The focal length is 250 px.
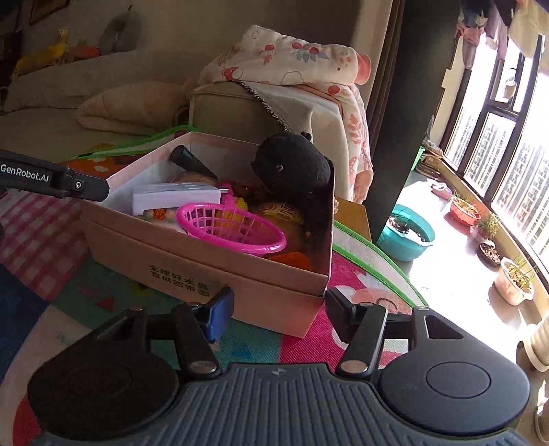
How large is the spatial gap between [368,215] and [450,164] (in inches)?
107.24

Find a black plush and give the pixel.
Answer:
(292, 168)

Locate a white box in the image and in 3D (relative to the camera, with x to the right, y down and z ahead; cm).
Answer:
(175, 197), at (-8.9, -3.0, 21.0)

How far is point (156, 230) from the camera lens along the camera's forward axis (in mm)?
132

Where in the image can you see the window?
(508,144)

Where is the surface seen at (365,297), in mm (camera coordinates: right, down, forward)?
(84, 63, 230)

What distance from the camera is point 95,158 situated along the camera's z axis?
33.9 cm

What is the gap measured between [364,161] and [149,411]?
64.9 centimetres

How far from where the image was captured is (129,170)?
0.210 m

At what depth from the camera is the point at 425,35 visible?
22.66 inches

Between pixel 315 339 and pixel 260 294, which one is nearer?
pixel 260 294

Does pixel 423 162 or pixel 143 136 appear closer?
pixel 143 136

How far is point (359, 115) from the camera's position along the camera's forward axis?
1.378ft

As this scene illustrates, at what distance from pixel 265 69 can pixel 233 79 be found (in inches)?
2.36

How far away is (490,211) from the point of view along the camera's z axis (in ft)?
5.922

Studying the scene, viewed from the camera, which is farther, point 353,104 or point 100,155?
point 353,104

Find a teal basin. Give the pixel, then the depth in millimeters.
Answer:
(408, 240), 1104 millimeters

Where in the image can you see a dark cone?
(192, 161)

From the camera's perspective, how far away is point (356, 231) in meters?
0.330

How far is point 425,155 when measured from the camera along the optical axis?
9.205 ft

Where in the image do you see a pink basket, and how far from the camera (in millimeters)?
(233, 226), 212 millimeters

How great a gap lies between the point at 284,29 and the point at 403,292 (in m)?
1.186

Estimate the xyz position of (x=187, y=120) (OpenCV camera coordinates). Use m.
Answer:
(-0.233, -0.285, 0.585)
